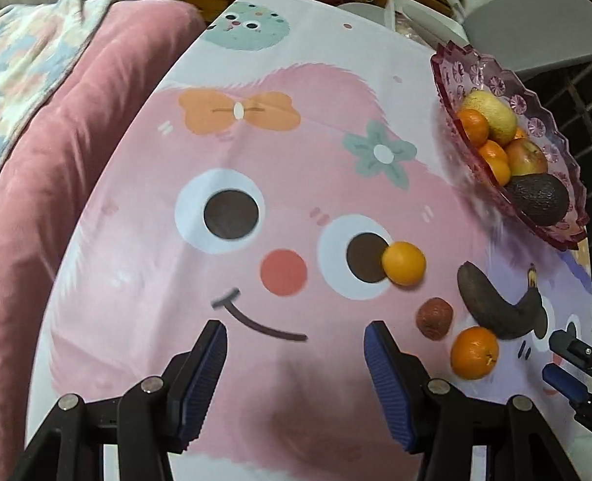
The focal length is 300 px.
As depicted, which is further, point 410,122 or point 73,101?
point 73,101

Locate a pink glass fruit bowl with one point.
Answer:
(449, 82)

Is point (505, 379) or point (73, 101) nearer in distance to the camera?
point (505, 379)

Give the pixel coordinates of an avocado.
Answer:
(537, 196)

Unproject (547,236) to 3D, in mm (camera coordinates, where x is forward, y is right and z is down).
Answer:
(200, 226, -6)

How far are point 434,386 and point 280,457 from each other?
0.517 feet

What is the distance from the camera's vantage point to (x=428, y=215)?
259 millimetres

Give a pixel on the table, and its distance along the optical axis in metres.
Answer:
[244,213], 0.222 metres

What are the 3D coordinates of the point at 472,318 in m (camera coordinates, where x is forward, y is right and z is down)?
(0.237, 0.163, 0.070)

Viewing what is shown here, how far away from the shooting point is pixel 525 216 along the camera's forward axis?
0.202 meters

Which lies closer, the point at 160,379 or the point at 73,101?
the point at 160,379

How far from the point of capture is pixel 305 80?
279mm

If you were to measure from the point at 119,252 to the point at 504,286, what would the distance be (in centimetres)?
35.6

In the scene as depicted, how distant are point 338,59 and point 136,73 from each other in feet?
1.206

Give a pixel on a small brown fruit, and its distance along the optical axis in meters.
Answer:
(434, 319), 0.203 meters

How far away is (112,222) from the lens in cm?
19.8

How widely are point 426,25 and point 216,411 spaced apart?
1.841 ft

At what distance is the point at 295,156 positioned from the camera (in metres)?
0.246

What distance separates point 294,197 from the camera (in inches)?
9.25

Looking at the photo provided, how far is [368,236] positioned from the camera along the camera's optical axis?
0.238m

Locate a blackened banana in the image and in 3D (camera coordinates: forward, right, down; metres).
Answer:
(488,306), at (0.218, 0.168, 0.055)

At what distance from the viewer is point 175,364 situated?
0.283 feet
